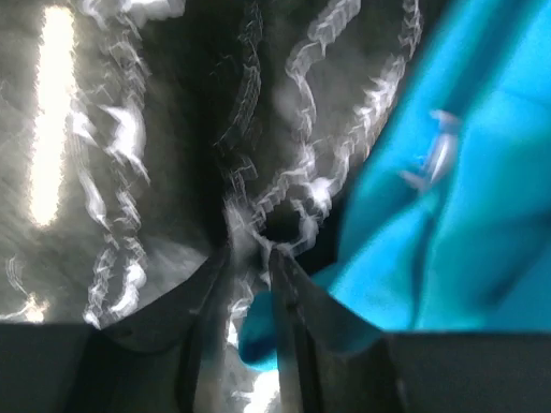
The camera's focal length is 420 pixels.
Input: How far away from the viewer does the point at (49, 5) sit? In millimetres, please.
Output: approx. 99 millimetres
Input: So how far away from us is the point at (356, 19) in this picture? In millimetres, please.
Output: approx. 116 millimetres
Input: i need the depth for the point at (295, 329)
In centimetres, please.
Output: approx. 7.7 centimetres
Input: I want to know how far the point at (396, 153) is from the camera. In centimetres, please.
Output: approx. 13.6 centimetres
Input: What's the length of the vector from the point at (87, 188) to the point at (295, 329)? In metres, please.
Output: approx. 0.084 metres
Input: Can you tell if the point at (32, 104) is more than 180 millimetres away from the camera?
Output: no
